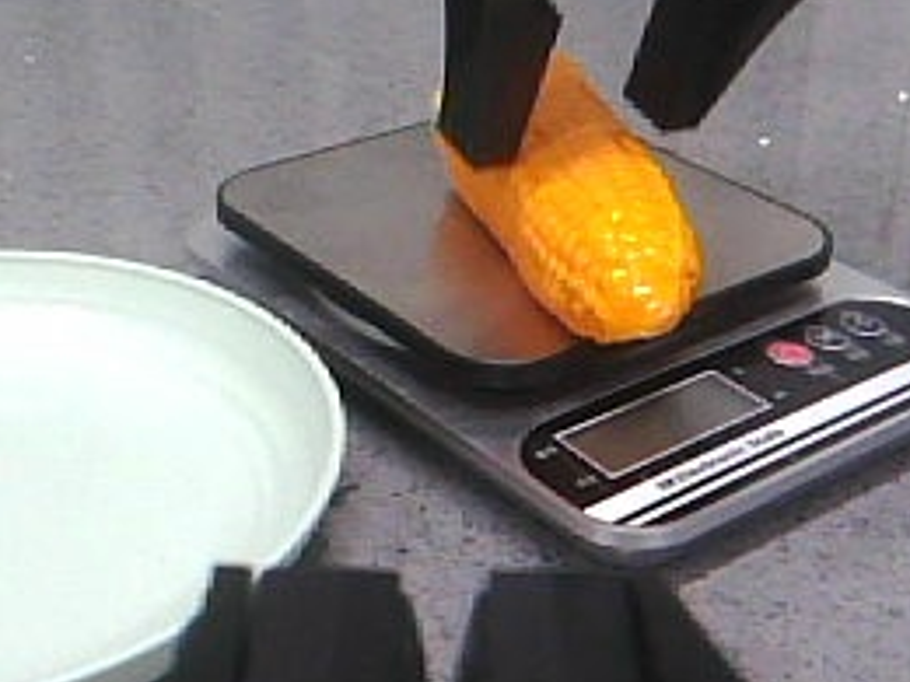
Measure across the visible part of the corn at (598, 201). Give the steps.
Actual size: about 4.5 cm
Edges: (514, 265), (657, 158)
Apparent size = sqrt((657 - 514)^2 + (265 - 158)^2) = 179 px
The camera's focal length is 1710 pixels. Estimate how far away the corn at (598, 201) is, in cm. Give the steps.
Depth = focal length * actual size / apparent size = 1710 * 4.5 / 179 = 43.0 cm
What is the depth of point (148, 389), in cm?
45.5
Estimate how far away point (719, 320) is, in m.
0.455
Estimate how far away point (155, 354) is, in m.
0.464
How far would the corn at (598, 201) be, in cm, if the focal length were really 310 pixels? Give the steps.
Depth = focal length * actual size / apparent size = 310 * 4.5 / 179 = 7.8 cm
